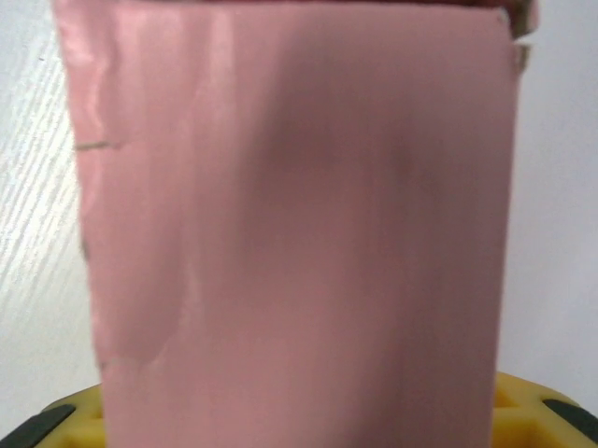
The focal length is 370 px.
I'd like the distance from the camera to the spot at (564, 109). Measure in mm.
140 mm
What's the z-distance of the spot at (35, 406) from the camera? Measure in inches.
5.0 in
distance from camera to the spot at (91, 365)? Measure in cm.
12.9 cm
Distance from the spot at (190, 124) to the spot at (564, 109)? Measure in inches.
6.0 in
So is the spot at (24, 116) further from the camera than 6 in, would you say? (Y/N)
N
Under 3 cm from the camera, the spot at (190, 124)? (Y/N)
N
